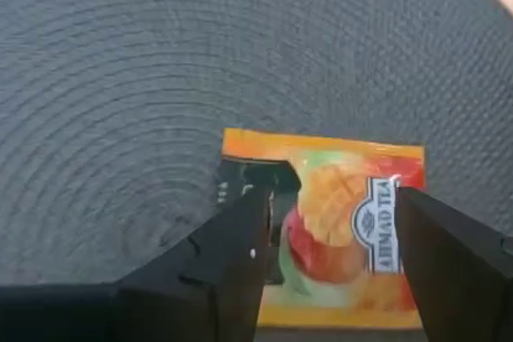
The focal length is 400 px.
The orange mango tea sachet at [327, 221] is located three centimetres from the end effector's fingertips.
